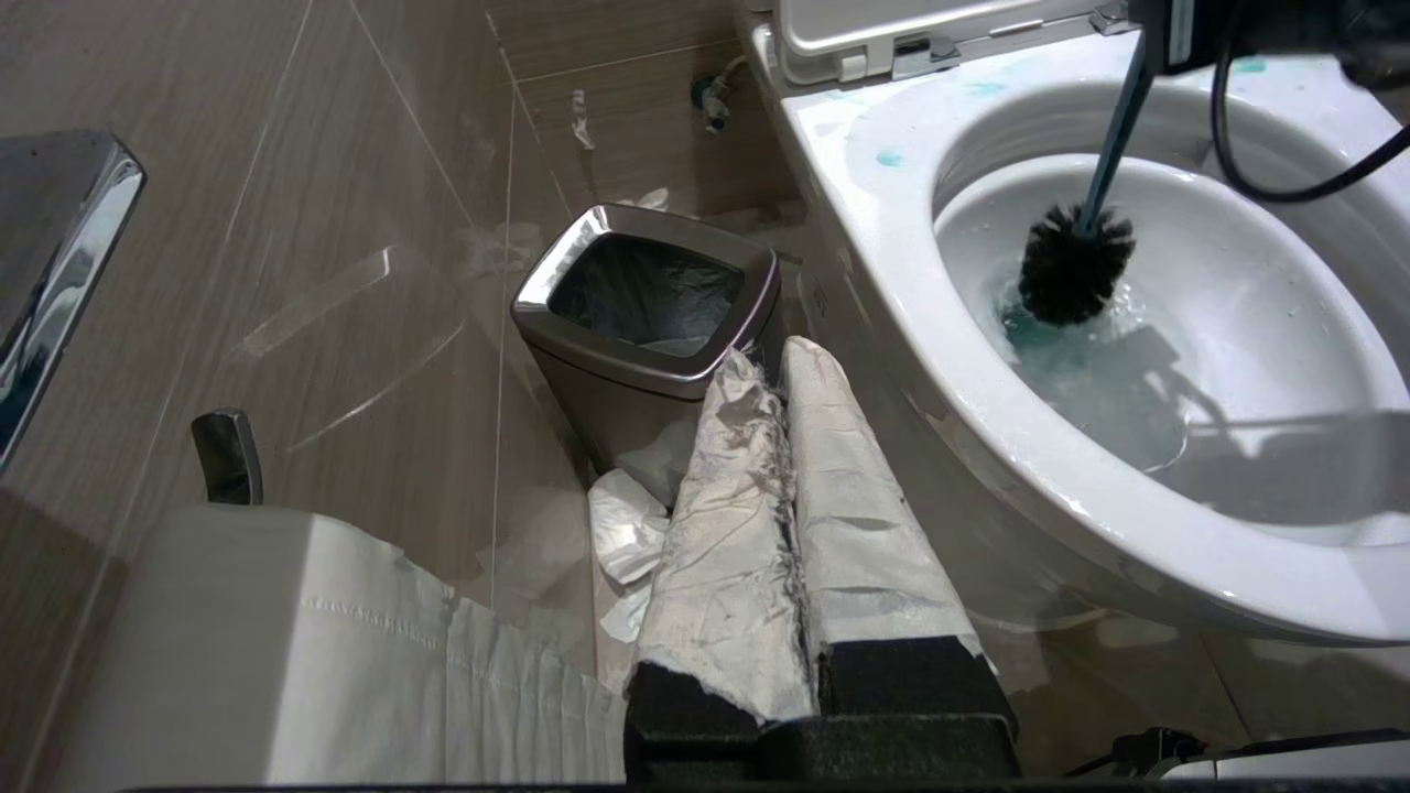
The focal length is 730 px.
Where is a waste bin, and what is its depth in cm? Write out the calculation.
Pixel: (648, 293)
Endpoints: (577, 432), (690, 220)
Apparent size = √((690 - 577)² + (432 - 220)²) = 240 px
True size ≈ 23.7 cm
Distance = focal length · true size / apparent size = 730 · 23.7 / 240 = 72.1 cm
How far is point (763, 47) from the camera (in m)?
0.60
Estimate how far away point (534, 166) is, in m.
0.95
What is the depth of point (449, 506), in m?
0.45
